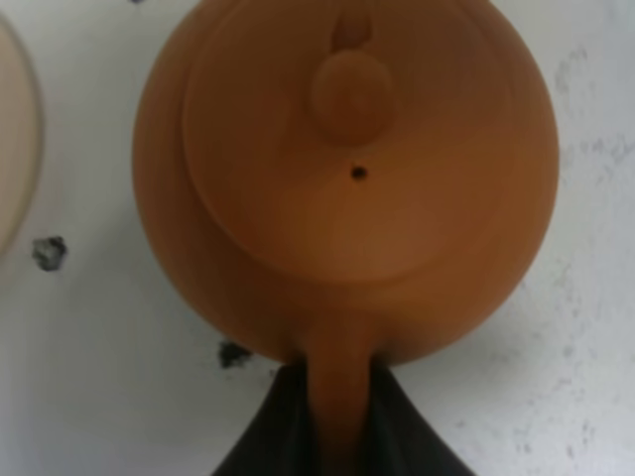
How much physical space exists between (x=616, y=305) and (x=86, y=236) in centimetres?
15.1

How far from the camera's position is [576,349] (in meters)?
0.163

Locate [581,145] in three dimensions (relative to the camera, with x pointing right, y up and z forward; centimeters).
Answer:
(7.3, 2.5, 16.7)

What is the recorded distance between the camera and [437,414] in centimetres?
16.7

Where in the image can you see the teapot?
(348,179)

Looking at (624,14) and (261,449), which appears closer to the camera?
(261,449)

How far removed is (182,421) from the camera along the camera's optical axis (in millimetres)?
174

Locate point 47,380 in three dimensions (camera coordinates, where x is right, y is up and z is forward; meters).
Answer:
(-0.079, -0.043, 0.179)

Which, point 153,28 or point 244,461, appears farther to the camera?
point 153,28

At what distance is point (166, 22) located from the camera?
184mm

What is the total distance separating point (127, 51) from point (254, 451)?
0.146 meters

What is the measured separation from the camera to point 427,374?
6.57 inches

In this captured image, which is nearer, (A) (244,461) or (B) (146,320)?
(A) (244,461)

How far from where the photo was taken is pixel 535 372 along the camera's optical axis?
164 mm

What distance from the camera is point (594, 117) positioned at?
16.7cm

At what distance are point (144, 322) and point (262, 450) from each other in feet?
0.362

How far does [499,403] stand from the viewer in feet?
0.538
